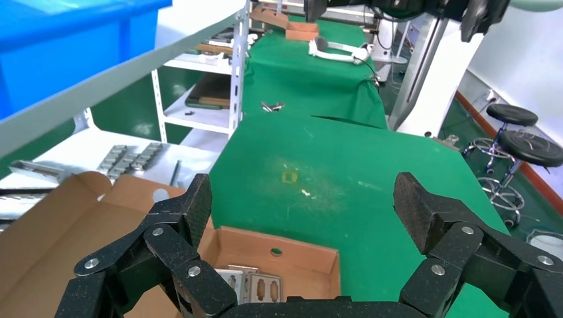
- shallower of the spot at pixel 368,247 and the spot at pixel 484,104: spot at pixel 368,247
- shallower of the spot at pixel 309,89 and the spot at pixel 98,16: spot at pixel 98,16
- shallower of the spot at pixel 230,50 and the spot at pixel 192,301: spot at pixel 192,301
